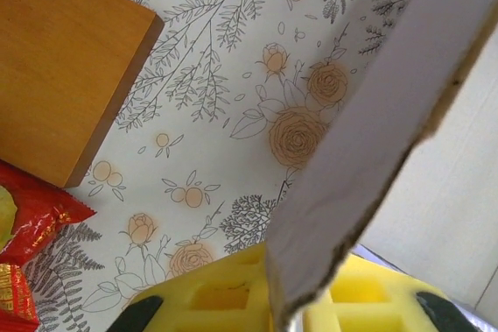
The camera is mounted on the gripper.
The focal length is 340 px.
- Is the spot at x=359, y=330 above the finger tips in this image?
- No.
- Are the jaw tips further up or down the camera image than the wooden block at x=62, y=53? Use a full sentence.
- The jaw tips are further down in the camera image.
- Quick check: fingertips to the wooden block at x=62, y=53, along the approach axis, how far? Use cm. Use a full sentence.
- Looking down the gripper's axis, the fingertips are behind the wooden block at x=62, y=53 by 13.5 cm.
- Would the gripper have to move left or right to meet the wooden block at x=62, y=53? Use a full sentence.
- From the hand's current position, the wooden block at x=62, y=53 is to the left.
